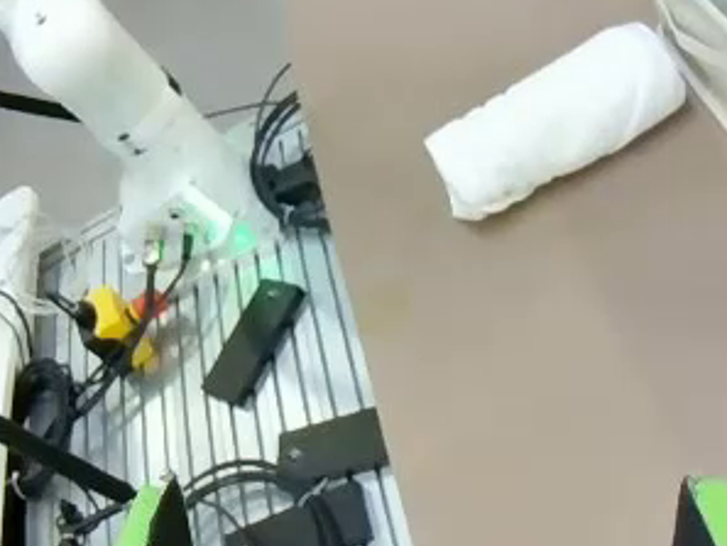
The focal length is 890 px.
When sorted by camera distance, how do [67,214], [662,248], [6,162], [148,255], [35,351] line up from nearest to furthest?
[662,248], [148,255], [35,351], [67,214], [6,162]

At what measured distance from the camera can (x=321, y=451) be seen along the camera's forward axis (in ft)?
2.791

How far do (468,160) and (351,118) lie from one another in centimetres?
24.4

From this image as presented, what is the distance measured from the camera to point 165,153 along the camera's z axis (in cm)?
101.4

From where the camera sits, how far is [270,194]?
3.525 feet

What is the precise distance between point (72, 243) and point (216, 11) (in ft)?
6.317

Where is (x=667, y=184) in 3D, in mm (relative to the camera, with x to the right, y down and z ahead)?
(237, -69, 665)

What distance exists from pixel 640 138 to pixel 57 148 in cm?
274.7

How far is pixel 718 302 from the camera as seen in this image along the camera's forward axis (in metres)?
0.591

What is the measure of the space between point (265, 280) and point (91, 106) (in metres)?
0.278

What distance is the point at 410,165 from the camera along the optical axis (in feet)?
2.672

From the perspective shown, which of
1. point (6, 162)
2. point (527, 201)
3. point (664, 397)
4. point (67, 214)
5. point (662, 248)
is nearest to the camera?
point (664, 397)

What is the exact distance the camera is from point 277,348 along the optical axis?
3.198ft

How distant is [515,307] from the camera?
2.208 ft

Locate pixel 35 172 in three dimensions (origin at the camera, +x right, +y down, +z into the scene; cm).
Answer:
(-119.6, -36.0, 307.5)

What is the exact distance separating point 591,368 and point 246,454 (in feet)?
1.408

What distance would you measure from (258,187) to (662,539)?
70.7 centimetres

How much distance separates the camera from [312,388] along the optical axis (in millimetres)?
922

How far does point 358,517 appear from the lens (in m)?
0.797

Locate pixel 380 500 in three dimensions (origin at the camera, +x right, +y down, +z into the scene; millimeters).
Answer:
(14, 209, 798)

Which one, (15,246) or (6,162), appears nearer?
(15,246)

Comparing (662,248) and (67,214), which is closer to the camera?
(662,248)
